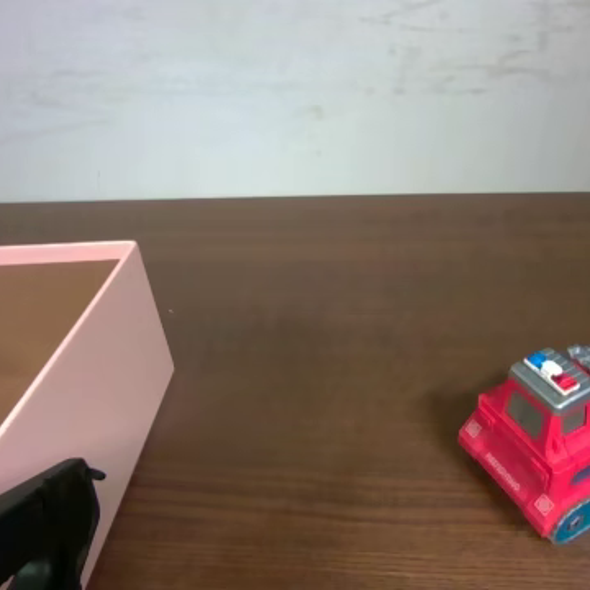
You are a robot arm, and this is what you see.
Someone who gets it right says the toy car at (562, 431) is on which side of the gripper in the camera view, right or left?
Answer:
Right
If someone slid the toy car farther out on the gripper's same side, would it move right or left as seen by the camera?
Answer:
Right
